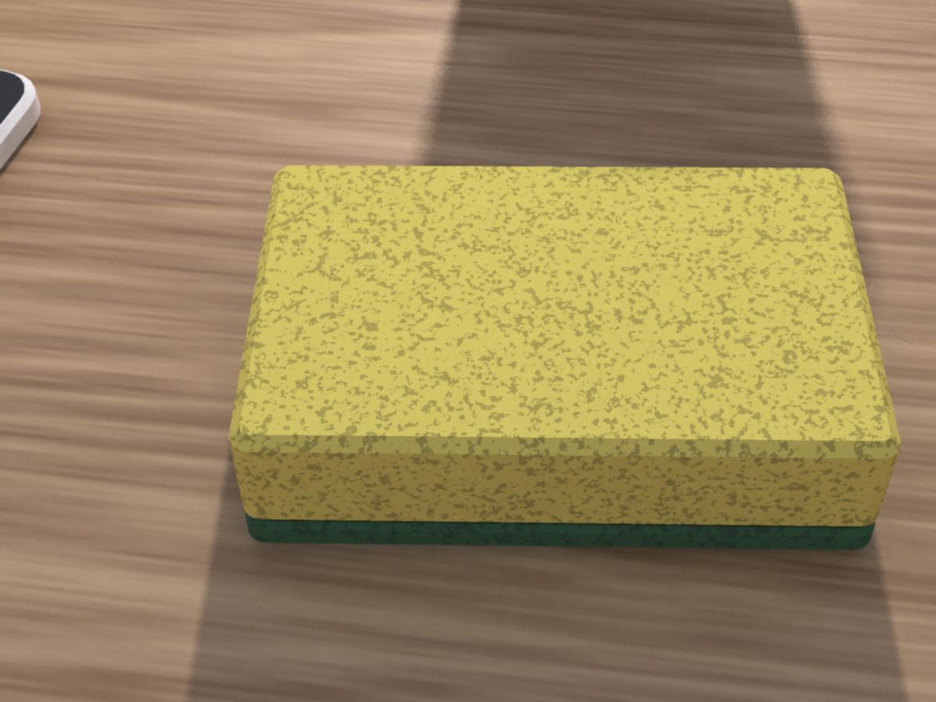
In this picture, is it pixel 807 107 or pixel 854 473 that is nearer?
pixel 854 473

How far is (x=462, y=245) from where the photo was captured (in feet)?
0.866

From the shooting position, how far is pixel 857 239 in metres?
0.305

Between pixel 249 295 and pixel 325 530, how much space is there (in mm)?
66

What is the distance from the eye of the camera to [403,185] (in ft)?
0.903

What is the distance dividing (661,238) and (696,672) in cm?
7.8

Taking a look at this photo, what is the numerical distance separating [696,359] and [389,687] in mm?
74

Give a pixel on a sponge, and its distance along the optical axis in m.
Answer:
(561, 360), 0.244 m

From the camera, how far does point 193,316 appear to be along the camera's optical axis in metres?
0.292

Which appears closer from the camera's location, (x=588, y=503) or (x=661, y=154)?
(x=588, y=503)

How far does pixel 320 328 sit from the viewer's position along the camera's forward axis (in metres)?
0.250

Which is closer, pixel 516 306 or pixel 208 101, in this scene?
pixel 516 306

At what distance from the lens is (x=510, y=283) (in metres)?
0.257

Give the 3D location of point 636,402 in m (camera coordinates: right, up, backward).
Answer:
(0.028, -0.008, -0.238)

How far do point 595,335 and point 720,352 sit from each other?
0.070 feet

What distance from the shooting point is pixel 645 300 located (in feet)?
0.833

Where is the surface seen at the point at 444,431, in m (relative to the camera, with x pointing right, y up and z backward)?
(-0.004, -0.013, -0.234)

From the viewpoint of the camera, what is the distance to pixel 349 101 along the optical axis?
339mm
